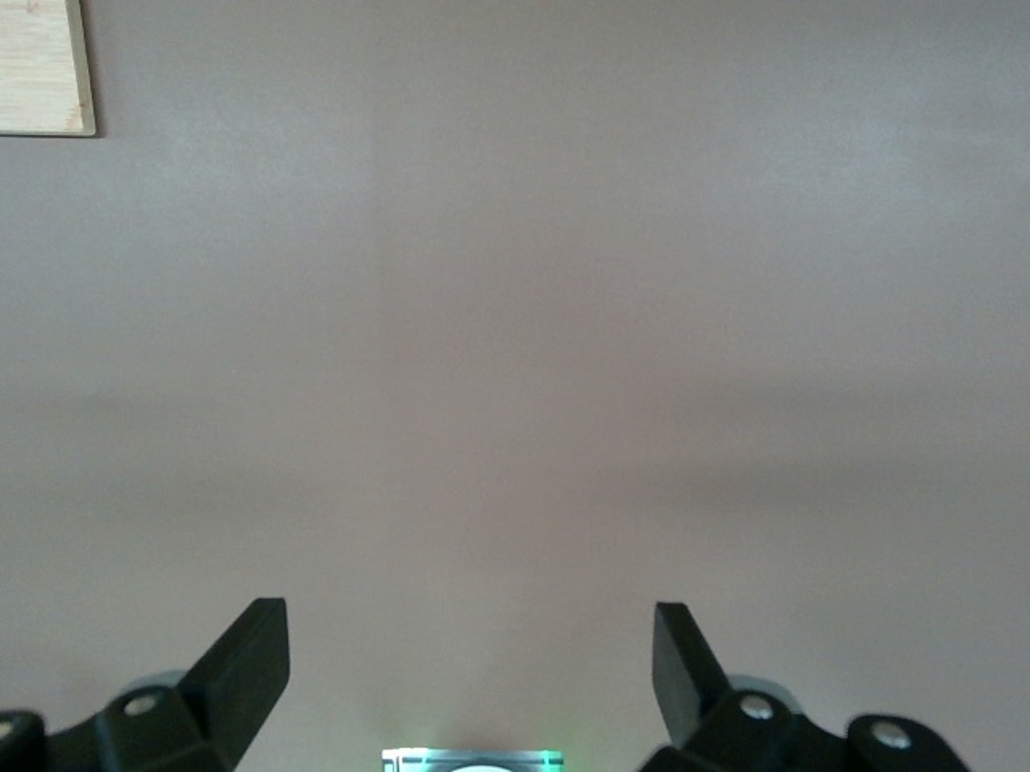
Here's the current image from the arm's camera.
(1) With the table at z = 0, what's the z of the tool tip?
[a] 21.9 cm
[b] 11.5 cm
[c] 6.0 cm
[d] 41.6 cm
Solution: [d]
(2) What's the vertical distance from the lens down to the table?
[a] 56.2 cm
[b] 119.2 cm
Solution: [a]
